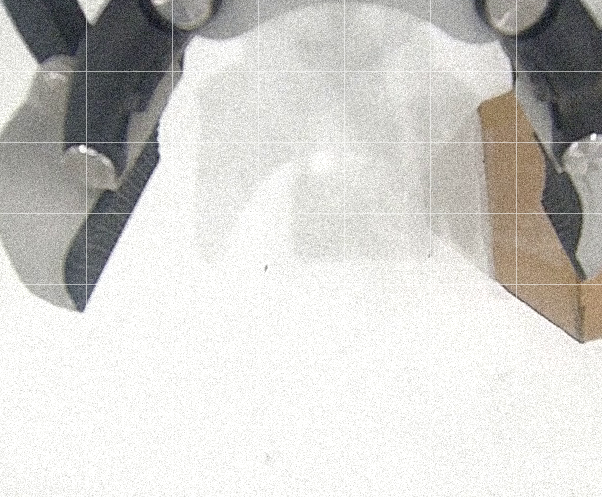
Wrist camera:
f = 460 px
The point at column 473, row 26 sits 6.2 cm from the camera.
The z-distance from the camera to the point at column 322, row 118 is 20.9 cm.
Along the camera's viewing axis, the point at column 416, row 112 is 20.5 cm out.
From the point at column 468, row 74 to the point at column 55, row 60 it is 16.8 cm.
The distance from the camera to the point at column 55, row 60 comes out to 8.4 cm.
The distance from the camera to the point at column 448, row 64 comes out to 20.0 cm.
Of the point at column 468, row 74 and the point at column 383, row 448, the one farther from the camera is the point at column 383, row 448.
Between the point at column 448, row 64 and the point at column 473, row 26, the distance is 15.2 cm.
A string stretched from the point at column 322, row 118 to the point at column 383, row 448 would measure 17.2 cm.
